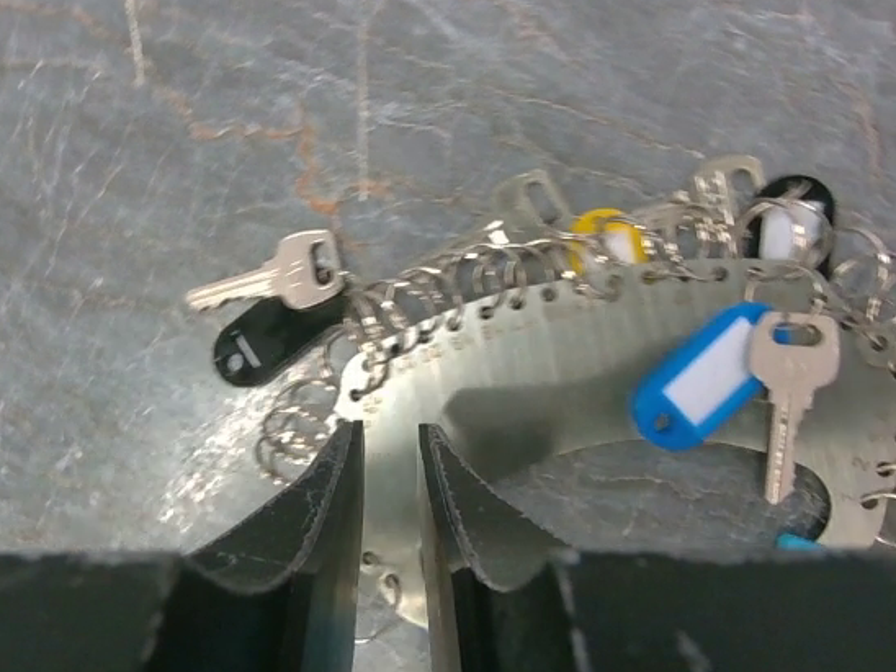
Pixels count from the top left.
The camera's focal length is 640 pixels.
### A crop window is centered on the blue-tagged key seen at (697, 378). To re-center it on the black-tagged key seen at (259, 345), which way should it slide, left or right?
left

### Which should a helper touch first if told to work through the objects from left to right in this photo, the blue-tagged key seen at (697, 378) or the black-tagged key seen at (259, 345)?
the black-tagged key

